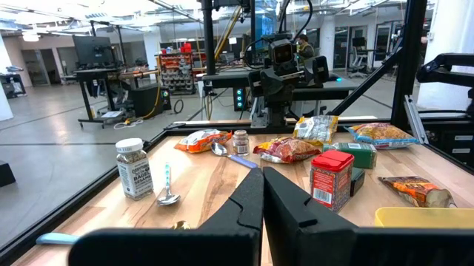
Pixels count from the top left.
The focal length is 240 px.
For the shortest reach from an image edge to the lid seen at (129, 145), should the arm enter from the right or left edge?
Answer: left
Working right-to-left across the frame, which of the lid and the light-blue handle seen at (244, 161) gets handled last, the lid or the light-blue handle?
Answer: the lid
